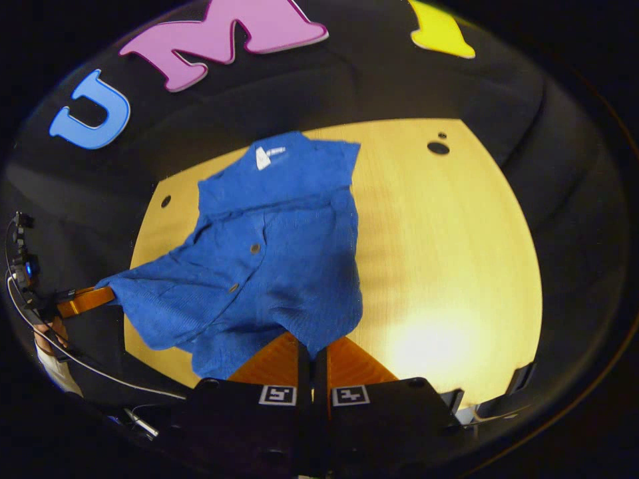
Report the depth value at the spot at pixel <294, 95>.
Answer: 0.391 m
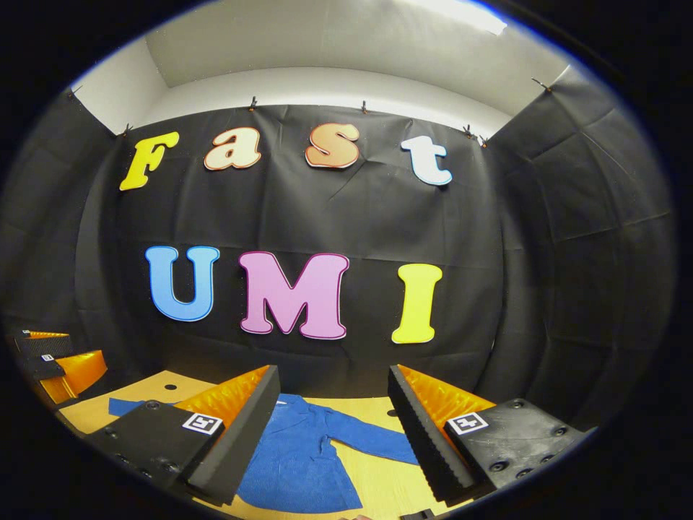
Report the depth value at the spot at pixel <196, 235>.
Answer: 0.732 m
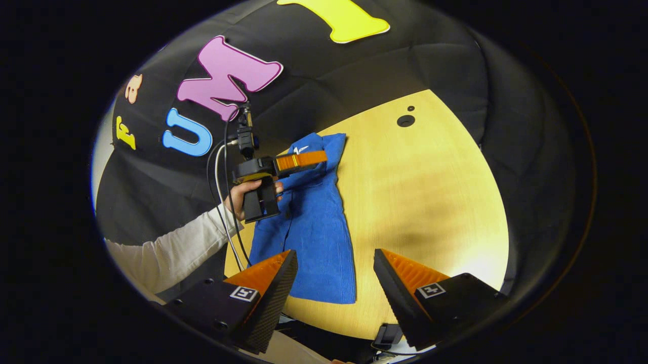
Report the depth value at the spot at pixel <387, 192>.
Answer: 0.340 m
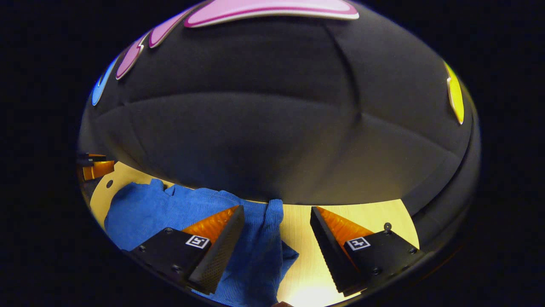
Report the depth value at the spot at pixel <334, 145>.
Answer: 0.151 m
